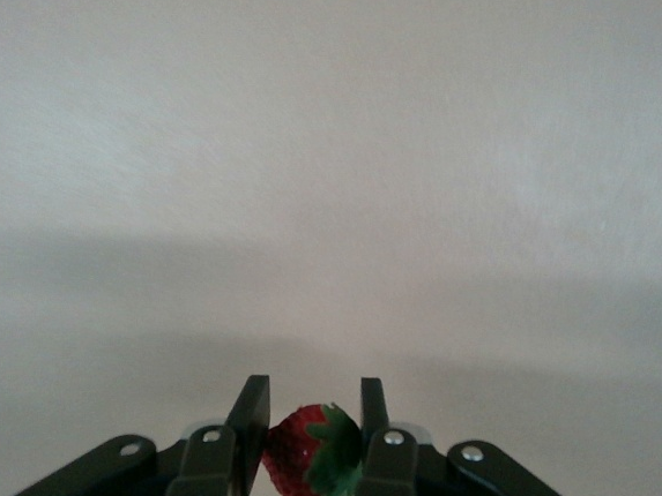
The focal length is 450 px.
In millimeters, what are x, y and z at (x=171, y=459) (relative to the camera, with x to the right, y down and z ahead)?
(-41, 55, 115)

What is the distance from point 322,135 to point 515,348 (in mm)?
156

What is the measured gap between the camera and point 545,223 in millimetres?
235

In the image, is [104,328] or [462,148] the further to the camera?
[104,328]

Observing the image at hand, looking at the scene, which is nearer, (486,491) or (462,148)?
(486,491)

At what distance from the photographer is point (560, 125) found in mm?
230

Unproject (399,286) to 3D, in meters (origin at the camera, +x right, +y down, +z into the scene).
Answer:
(0.037, 0.021, 0.244)

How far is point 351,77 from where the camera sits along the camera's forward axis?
0.24 m

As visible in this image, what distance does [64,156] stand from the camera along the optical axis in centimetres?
25.5

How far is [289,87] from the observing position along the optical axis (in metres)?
0.24

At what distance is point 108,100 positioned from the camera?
0.822 ft

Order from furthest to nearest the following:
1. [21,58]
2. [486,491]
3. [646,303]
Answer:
1. [21,58]
2. [646,303]
3. [486,491]

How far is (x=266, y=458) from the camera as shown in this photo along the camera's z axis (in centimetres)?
14.5

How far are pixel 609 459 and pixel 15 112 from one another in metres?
0.39

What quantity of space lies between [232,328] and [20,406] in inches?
5.49

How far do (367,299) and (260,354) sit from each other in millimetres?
68

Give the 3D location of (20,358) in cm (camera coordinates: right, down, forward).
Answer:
(-18.3, 6.5, 26.6)

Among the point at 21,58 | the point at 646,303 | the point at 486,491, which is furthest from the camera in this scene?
the point at 21,58

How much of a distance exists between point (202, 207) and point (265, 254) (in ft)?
0.14

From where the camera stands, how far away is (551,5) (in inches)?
8.91

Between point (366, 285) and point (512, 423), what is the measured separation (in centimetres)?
11.2

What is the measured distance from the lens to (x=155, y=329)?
0.26 meters

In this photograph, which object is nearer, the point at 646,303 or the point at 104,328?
the point at 646,303
